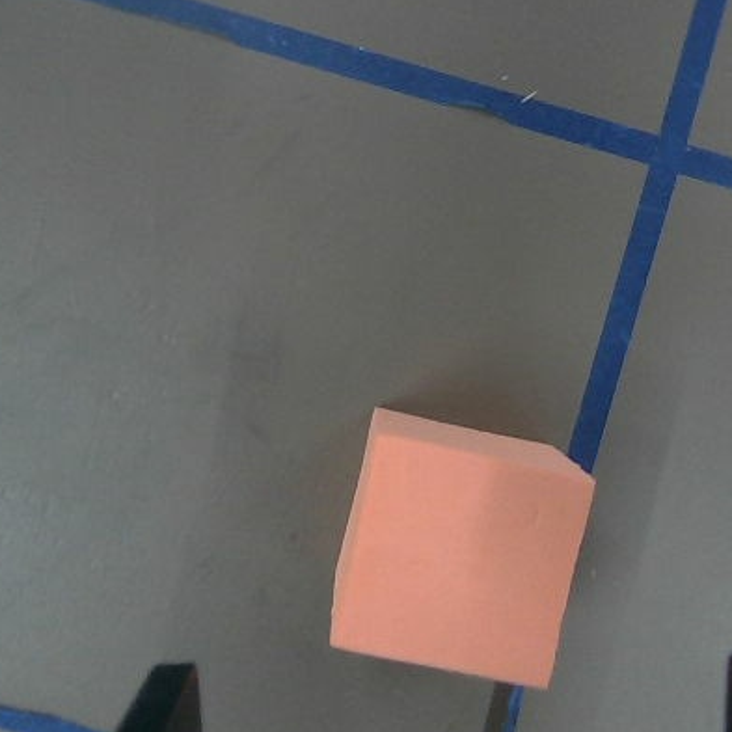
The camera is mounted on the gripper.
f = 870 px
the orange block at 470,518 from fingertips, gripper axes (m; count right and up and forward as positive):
0.008, 0.010, 0.073
